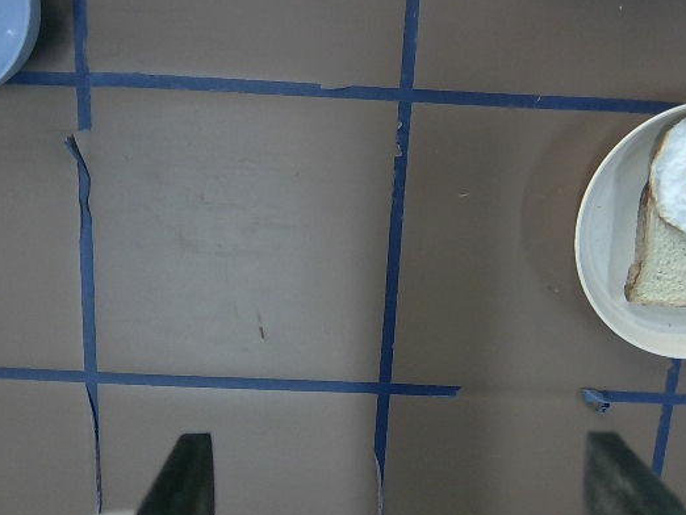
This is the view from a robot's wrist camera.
Q: With the gripper at the image centre, which of its sides is more likely to bump the plate near (668,331), left or right?
A: right
Q: Turning the picture 90 degrees clockwise into portrait, which half would hold the plate near (668,331), the bottom or top?
A: bottom
